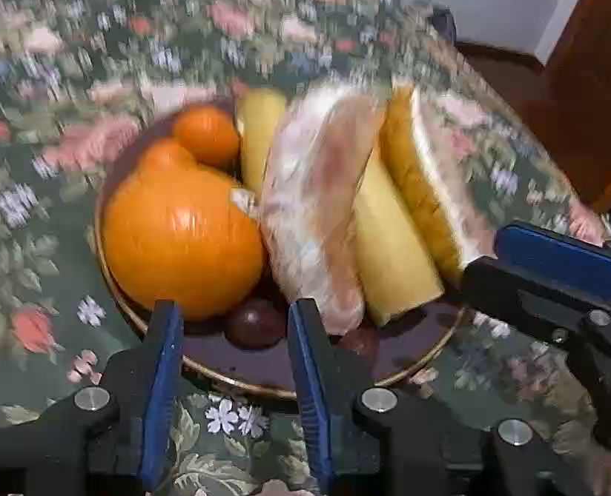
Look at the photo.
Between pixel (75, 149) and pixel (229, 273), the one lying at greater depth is pixel (75, 149).
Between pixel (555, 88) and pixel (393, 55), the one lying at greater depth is pixel (555, 88).
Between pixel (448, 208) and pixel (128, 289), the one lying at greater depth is pixel (448, 208).
